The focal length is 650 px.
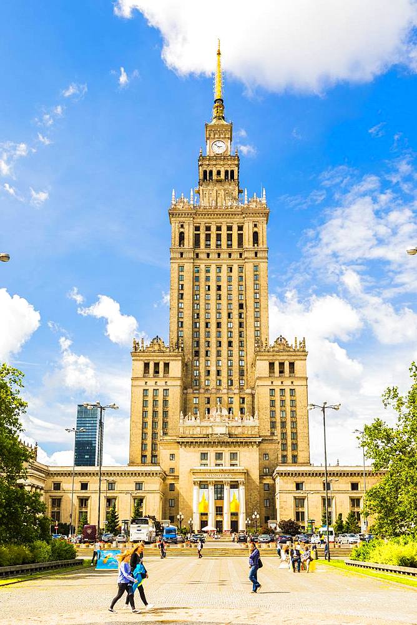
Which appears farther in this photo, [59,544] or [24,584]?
[59,544]

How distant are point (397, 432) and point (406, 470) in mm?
3363

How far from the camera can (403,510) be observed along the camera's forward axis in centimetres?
4534

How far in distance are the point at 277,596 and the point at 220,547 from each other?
5219 centimetres

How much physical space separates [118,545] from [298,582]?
38.8m

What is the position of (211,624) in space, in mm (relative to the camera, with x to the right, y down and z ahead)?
(83, 9194, 19203)

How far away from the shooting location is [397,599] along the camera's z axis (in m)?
26.9

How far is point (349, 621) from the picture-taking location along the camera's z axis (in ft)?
65.7

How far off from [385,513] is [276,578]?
491 inches

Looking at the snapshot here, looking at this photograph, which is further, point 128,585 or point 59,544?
point 59,544

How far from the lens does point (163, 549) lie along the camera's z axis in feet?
202

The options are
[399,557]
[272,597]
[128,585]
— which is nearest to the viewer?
[128,585]

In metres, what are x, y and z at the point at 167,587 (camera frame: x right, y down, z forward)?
(-2.04, 13.68, 32.47)

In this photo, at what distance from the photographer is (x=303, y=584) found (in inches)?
1366

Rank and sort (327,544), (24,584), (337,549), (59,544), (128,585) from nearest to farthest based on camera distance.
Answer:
(128,585), (24,584), (59,544), (327,544), (337,549)

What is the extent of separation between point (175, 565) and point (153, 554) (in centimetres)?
1781

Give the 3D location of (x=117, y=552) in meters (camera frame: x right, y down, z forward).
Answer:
(-6.10, 16.12, 43.75)

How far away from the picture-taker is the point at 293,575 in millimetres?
41844

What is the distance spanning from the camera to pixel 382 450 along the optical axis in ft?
160

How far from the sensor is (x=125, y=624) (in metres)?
19.5

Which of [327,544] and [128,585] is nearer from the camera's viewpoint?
[128,585]

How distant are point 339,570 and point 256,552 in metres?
15.9

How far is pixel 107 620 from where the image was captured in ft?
67.4
